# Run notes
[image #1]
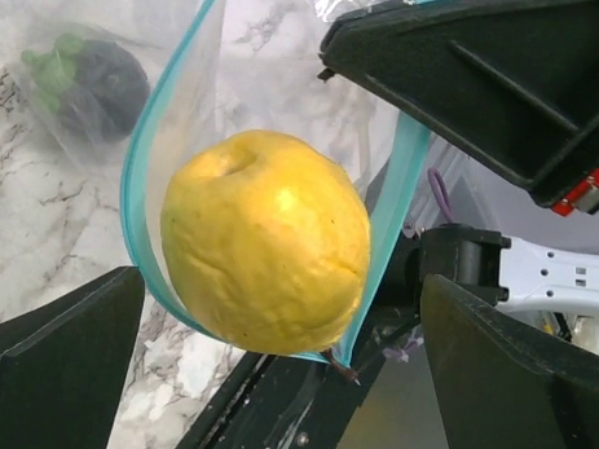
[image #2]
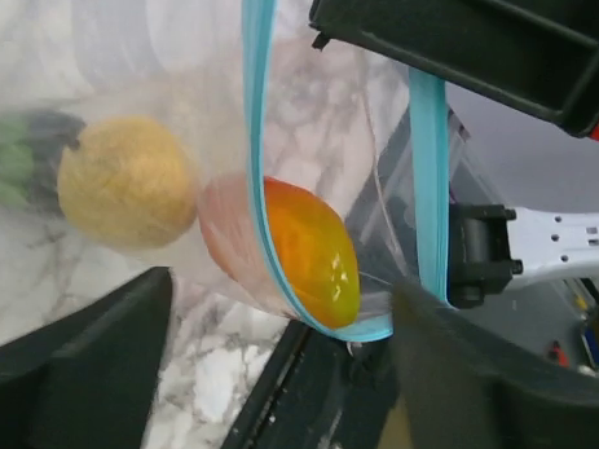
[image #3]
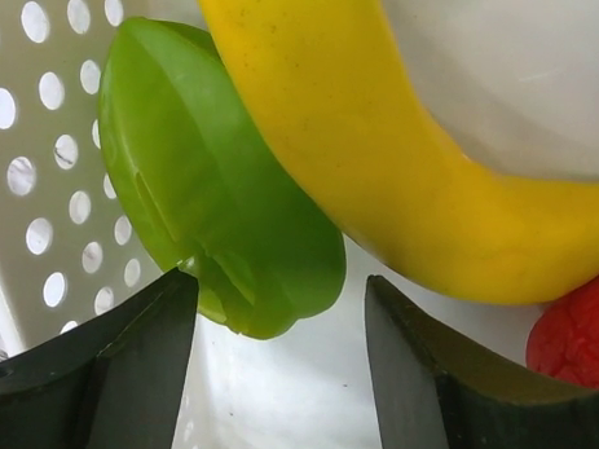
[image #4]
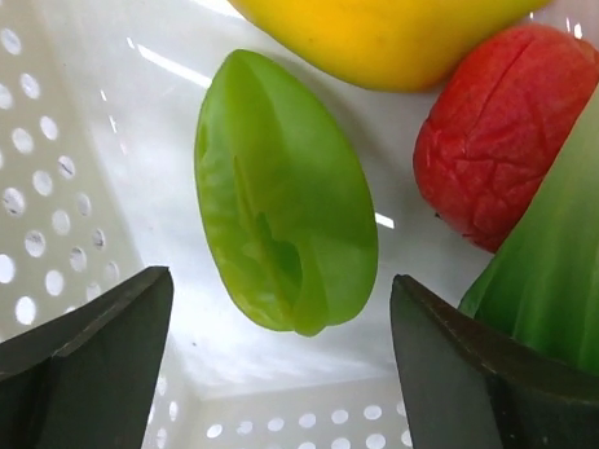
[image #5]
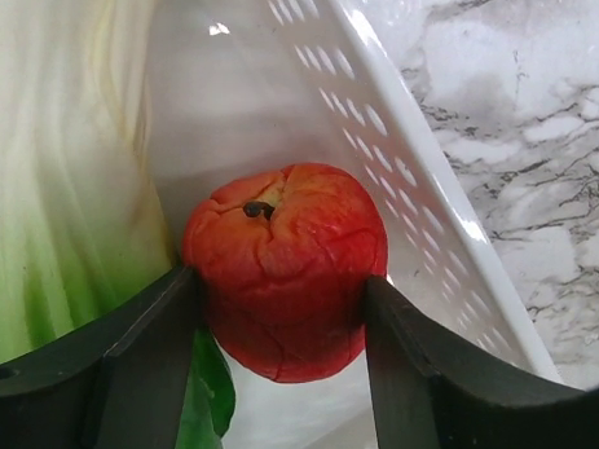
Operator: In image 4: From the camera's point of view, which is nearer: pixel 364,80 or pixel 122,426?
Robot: Pixel 122,426.
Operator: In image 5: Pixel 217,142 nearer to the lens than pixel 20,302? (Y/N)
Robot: N.
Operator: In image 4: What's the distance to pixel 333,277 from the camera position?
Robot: 7 inches.
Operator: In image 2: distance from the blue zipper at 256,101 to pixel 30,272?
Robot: 11 inches.
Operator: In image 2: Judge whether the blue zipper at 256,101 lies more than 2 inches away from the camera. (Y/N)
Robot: Y.
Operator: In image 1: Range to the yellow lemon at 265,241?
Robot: 6 inches.
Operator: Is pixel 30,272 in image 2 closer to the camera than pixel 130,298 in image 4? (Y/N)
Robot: N.
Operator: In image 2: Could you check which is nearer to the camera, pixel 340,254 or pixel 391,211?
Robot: Pixel 340,254.
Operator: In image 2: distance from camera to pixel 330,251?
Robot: 7 inches.
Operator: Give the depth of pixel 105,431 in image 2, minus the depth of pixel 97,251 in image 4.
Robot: -4 inches.
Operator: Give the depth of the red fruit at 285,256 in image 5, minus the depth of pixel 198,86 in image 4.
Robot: -2 inches.
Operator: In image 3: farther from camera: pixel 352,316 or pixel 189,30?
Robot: Pixel 352,316.
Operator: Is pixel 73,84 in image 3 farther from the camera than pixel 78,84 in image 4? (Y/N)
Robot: N.
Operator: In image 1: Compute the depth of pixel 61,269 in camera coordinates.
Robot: 13 inches.
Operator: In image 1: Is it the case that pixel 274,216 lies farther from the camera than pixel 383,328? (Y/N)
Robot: N.
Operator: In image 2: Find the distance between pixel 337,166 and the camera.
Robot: 21 inches.
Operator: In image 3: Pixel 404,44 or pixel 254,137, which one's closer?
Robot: Pixel 254,137.
